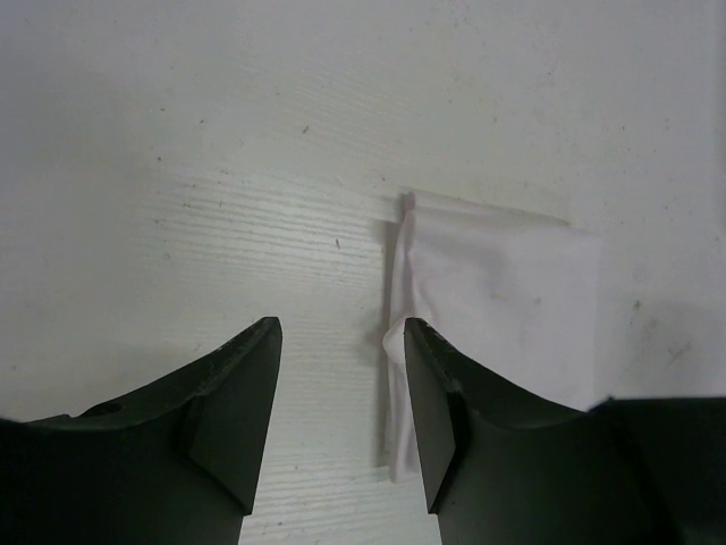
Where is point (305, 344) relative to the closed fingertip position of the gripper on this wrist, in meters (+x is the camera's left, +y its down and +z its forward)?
(0.021, 0.019, 0.088)

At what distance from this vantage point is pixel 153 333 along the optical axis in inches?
7.97

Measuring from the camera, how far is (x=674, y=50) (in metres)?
0.437

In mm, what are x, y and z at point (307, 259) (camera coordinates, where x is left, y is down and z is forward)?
(25, -10, 240)

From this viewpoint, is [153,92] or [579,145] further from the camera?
[579,145]

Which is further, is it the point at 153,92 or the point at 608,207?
the point at 608,207

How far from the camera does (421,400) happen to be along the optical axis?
4.31 inches

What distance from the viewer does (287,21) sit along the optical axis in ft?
0.784

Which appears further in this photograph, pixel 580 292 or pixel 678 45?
pixel 678 45

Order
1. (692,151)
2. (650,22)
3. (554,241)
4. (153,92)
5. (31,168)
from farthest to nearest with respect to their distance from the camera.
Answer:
(692,151), (650,22), (554,241), (153,92), (31,168)

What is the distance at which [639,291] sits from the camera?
39.2cm

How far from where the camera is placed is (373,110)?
0.263 meters

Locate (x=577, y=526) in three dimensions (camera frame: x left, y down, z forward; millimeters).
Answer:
(-20, 22, 40)

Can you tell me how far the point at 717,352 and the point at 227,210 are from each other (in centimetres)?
51.5

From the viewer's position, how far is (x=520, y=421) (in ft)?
0.204

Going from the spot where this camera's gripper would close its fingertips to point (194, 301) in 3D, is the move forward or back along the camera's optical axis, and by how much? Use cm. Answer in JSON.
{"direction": "forward", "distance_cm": 6.2}

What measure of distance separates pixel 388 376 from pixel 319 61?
18.4 cm

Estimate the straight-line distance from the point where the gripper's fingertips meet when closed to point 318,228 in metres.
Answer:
0.105

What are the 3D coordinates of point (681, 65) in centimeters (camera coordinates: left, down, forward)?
(-33.0, -21.6, 44.2)

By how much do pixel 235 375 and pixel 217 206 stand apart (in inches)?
5.57

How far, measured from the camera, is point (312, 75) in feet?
0.804

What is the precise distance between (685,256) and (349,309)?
1.249ft

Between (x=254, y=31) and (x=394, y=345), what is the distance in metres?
0.185

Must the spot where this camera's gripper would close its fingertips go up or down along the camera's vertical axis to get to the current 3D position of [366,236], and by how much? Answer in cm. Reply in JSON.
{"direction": "up", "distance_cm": 4.1}

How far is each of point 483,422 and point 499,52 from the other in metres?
0.326

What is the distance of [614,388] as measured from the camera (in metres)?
0.370

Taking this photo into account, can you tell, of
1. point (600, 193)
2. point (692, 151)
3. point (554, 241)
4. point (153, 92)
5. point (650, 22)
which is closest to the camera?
point (153, 92)
